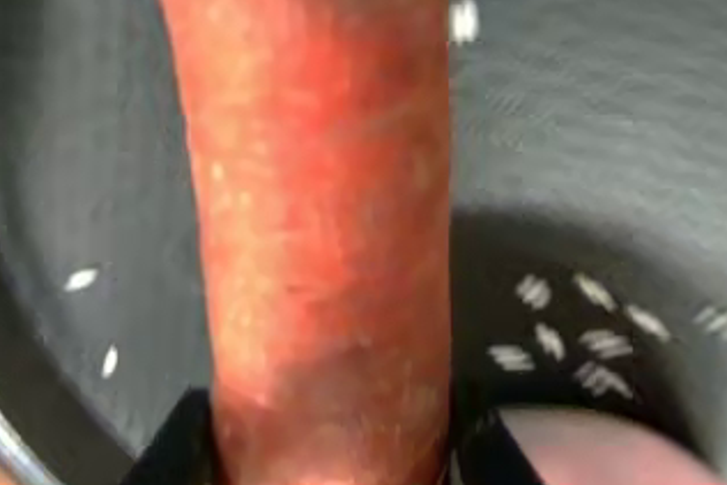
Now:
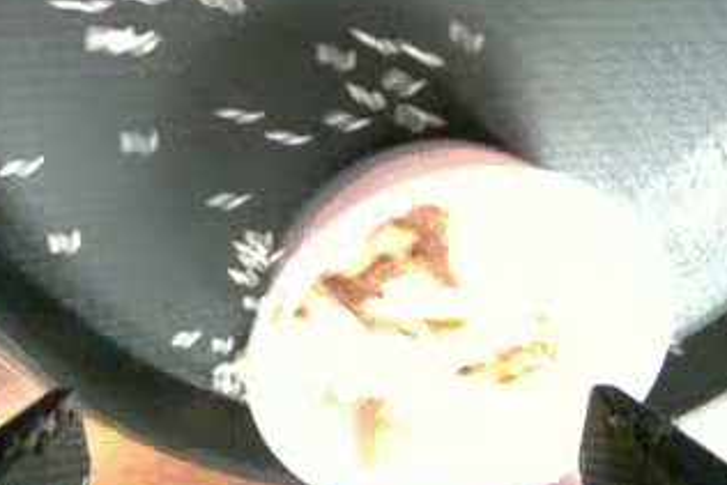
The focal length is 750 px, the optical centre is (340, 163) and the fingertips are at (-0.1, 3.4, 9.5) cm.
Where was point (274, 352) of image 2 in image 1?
out of view
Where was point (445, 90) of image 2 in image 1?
[653, 363]
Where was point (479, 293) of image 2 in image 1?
out of view
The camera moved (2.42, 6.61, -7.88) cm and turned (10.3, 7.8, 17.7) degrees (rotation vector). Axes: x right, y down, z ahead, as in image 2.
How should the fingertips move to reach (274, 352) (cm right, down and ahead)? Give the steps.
Same point in image 1: out of view, so can't triangulate
Depth by eye ≈ 21.1 cm
Right of the camera = (x - centre x) × depth / focal length = (274 - 340) × 21.1 / 750 = -1.9 cm
Down from the camera = (y - centre y) × depth / focal length = (352 - 163) × 21.1 / 750 = 5.3 cm
Offset = (right, down, depth) - fingertips = (-1.9, 5.3, 21.1) - (-0.1, 3.4, 9.5) = (-1.8, 1.9, 11.6) cm
Would closing now pinch that exact spot? no
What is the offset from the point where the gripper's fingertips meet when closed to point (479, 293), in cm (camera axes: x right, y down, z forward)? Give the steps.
Same point in image 1: out of view, so can't triangulate
Depth by eye ≈ 23.0 cm
Right of the camera = (x - centre x) × depth / focal length = (479 - 340) × 23.0 / 750 = 4.3 cm
Down from the camera = (y - centre y) × depth / focal length = (293 - 163) × 23.0 / 750 = 4.0 cm
Offset = (right, down, depth) - fingertips = (4.3, 4.0, 23.0) - (-0.1, 3.4, 9.5) = (4.4, 0.6, 13.5) cm
Would closing now pinch that exact spot? no
